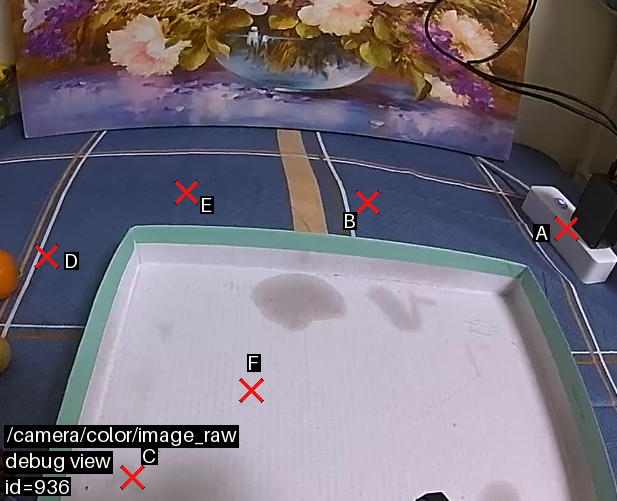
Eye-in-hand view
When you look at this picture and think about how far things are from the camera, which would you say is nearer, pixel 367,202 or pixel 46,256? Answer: pixel 46,256
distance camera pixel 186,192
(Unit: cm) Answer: about 36.8 cm
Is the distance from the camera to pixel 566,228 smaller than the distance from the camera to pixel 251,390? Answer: no
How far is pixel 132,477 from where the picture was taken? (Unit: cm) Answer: about 18.1 cm
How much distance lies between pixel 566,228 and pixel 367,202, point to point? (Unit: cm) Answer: about 20.7 cm
